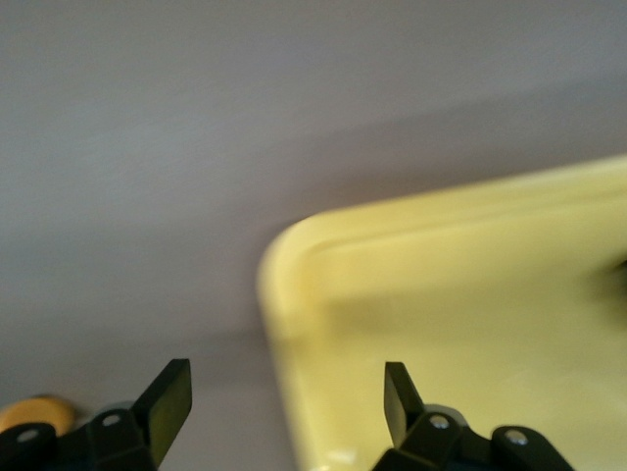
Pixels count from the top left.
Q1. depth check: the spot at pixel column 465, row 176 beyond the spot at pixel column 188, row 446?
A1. no

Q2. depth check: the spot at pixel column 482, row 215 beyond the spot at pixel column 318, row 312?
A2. no

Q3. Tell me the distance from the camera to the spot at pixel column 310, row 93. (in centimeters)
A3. roughly 21.2cm

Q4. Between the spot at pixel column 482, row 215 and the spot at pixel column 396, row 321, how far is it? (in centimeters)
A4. roughly 8.3cm

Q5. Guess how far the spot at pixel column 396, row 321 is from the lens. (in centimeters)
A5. roughly 23.4cm

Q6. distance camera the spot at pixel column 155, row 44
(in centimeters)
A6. roughly 21.1cm

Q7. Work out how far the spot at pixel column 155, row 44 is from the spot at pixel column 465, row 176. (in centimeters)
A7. roughly 19.1cm

